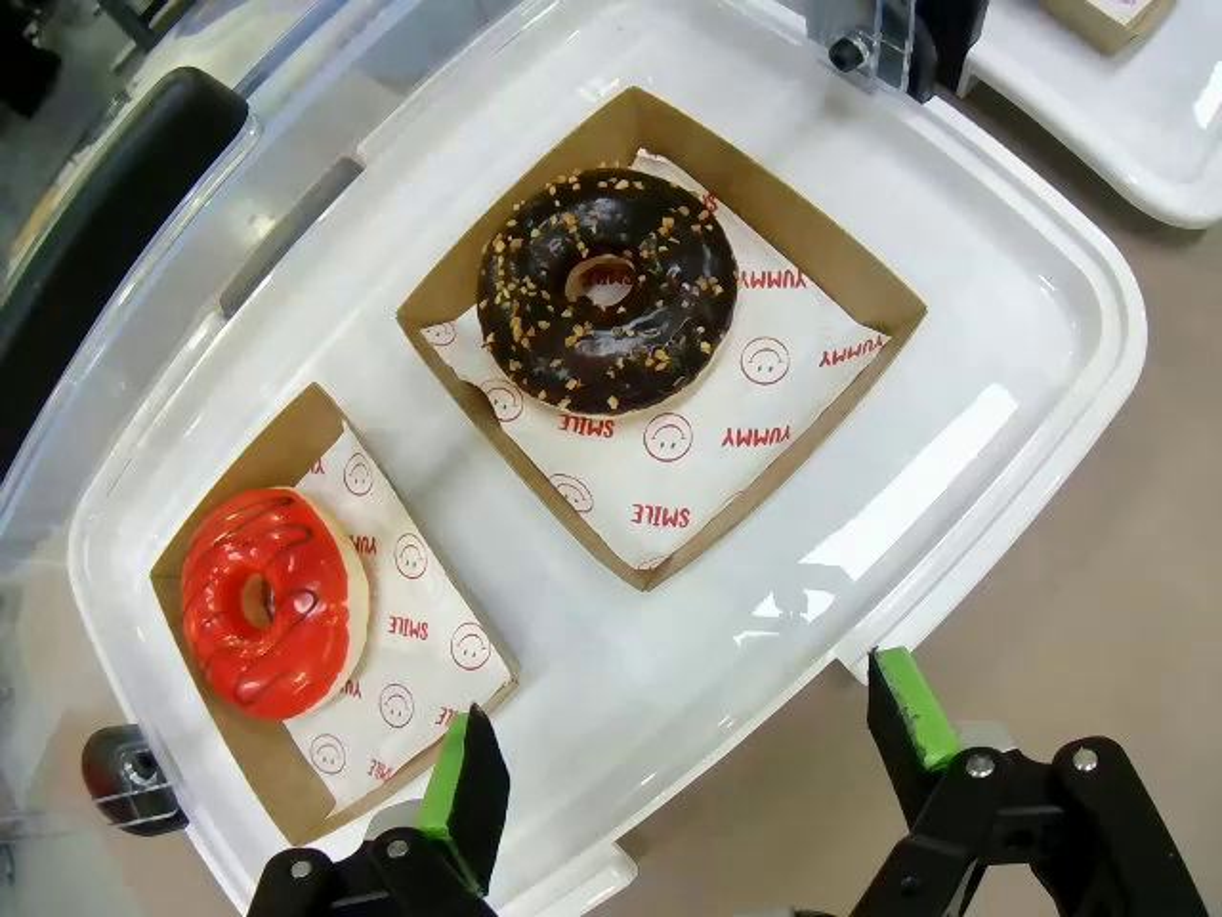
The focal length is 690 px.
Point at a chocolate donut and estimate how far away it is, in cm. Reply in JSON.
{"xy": [587, 358], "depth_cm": 22.1}
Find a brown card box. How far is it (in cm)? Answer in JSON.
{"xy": [634, 123], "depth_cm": 24.4}
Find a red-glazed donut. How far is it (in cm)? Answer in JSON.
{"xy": [281, 669], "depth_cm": 24.4}
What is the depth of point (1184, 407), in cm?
20.8
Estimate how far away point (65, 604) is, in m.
0.31
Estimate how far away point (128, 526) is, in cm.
30.6
